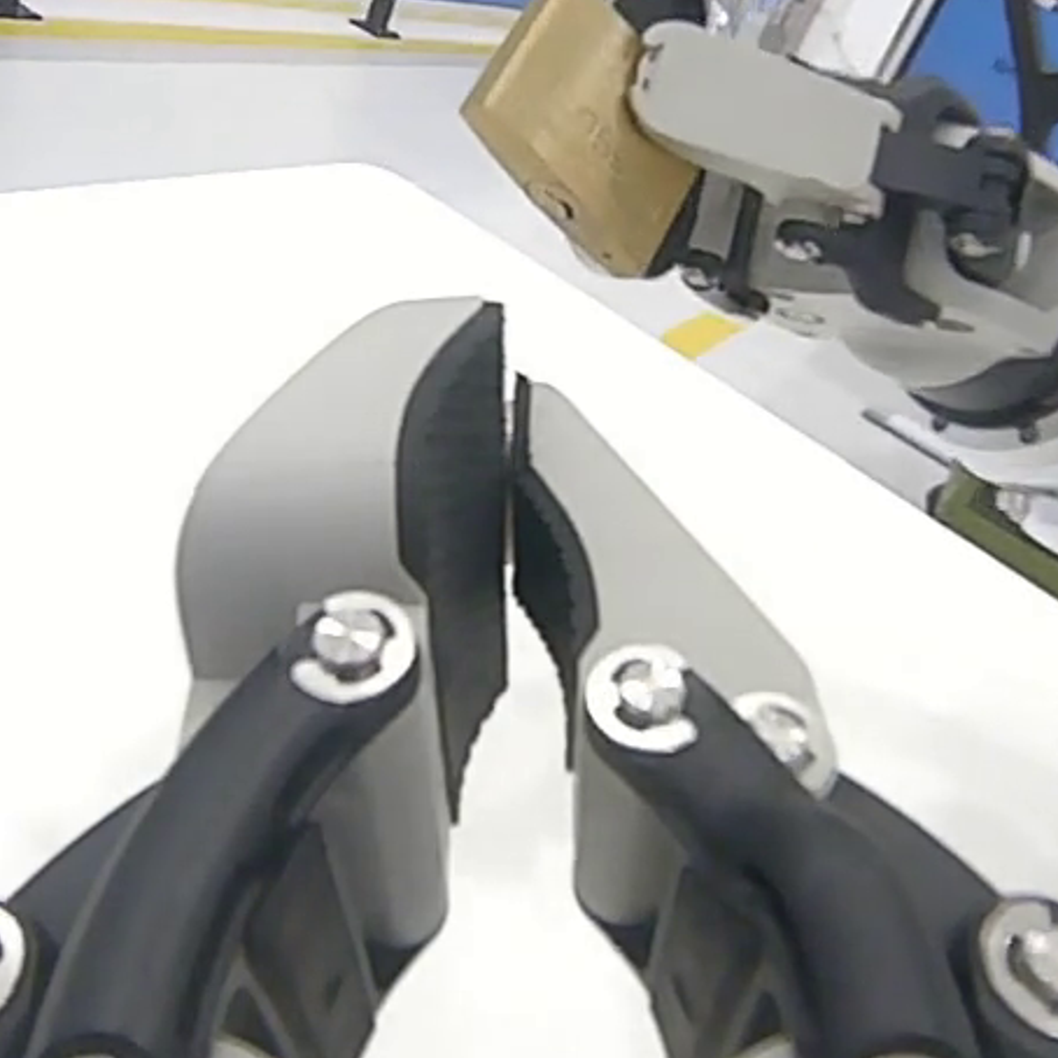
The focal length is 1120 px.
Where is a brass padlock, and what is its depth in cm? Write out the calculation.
Pixel: (555, 89)
Endpoints: (510, 33), (678, 220)
Size in the image = sqrt((678 - 510)^2 + (220 - 33)^2) = 251 px
Real size ≈ 4.4 cm
Distance from the camera = focal length * real size / size in the image = 1120 * 4.4 / 251 = 19.6 cm
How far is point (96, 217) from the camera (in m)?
0.591
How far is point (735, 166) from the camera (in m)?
0.195
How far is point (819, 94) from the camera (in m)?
0.197
